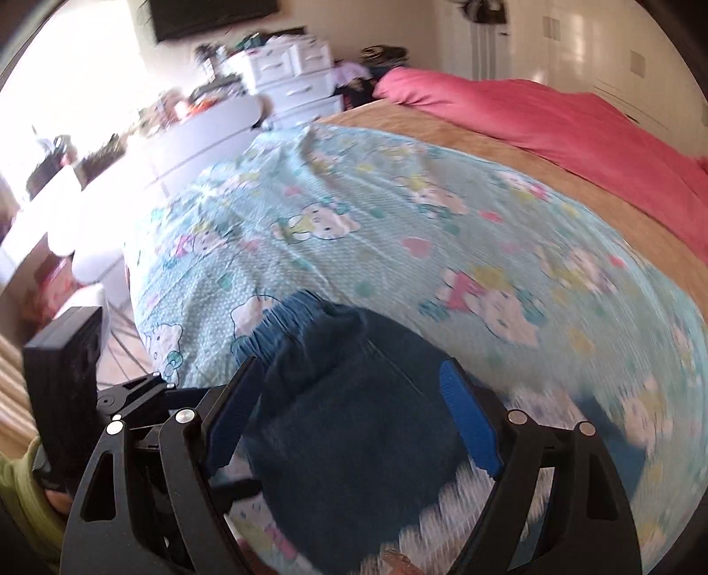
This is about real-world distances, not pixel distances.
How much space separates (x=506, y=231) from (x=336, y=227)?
22.8 cm

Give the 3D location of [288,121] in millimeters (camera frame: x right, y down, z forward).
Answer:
(-343, -915, 1235)

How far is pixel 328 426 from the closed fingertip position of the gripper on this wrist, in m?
0.07

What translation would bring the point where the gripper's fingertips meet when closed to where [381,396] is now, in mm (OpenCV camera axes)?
(20, 39, 55)

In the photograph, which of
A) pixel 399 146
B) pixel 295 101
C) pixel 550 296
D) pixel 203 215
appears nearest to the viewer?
pixel 550 296

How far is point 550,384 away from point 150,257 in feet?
1.90

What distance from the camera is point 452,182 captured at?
39.3 centimetres

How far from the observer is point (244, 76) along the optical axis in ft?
3.19

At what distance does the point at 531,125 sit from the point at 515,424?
26.13 inches

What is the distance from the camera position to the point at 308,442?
0.16 metres

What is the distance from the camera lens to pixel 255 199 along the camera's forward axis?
425mm

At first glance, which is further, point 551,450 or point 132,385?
point 132,385

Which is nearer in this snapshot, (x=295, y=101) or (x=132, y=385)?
(x=132, y=385)

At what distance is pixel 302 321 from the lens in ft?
0.65

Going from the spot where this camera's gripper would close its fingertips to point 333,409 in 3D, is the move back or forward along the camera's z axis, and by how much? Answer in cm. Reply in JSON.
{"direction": "forward", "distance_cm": 4.4}

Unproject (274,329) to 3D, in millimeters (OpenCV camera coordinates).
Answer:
(-60, 30, 203)

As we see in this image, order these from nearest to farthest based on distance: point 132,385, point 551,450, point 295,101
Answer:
1. point 551,450
2. point 132,385
3. point 295,101

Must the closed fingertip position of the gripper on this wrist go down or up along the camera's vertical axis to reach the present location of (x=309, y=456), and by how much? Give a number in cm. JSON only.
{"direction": "down", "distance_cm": 7.5}

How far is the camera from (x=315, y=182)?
16.78 inches

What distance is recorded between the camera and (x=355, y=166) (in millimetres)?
455

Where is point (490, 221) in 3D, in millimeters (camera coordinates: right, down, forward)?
(189, -94, 327)

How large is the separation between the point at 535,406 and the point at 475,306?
4.88 inches

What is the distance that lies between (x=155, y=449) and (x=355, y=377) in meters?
0.14

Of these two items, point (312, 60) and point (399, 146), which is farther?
point (312, 60)

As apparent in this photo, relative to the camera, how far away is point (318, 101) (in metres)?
1.28

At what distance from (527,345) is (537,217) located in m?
0.22

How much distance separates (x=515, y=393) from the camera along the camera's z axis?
0.19 metres
